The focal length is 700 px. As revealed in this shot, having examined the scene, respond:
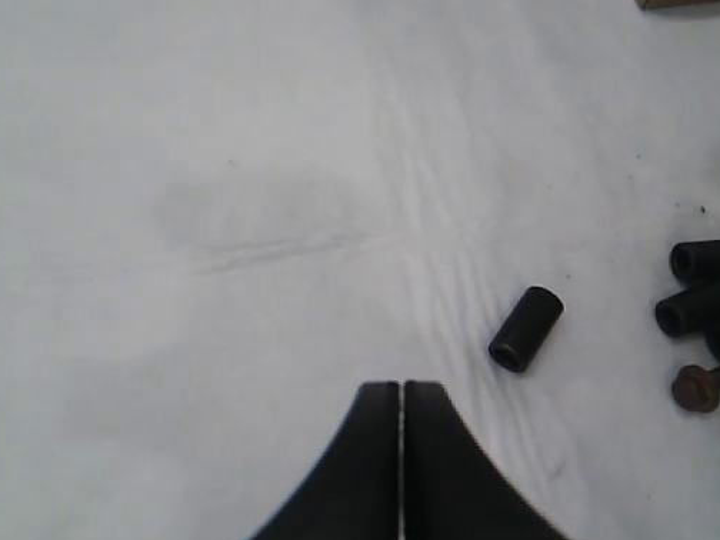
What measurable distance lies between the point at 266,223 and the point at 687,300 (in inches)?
7.22

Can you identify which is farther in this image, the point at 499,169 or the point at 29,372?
the point at 499,169

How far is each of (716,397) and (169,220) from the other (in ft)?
0.773

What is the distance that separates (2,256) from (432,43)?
0.215 meters

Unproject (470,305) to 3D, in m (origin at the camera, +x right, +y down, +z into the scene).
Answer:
(0.047, 0.015, 0.299)

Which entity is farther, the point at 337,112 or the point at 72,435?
the point at 337,112

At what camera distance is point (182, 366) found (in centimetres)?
27.2

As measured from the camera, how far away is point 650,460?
0.285m

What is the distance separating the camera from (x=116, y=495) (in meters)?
0.253

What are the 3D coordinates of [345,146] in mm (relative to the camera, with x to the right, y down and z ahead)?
(-7, -56, 319)

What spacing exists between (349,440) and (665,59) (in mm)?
346

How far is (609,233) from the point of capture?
12.71 inches

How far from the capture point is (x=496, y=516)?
0.077 m

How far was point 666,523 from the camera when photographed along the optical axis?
277mm

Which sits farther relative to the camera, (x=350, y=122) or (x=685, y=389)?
(x=350, y=122)

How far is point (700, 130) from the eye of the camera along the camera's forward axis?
354mm

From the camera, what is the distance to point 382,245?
30.4 cm
